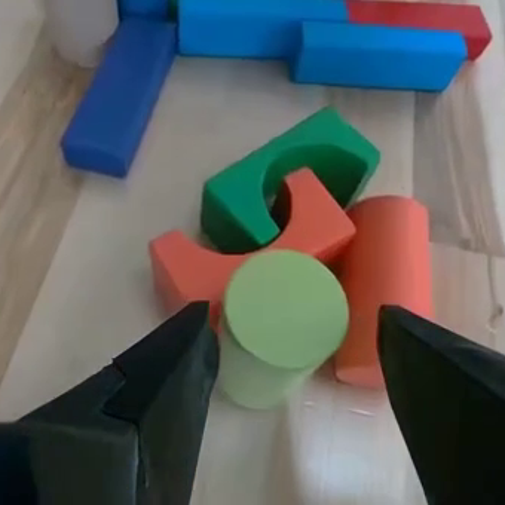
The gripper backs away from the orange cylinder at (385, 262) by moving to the left.
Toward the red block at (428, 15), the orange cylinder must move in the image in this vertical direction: up.
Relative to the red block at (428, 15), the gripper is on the left.
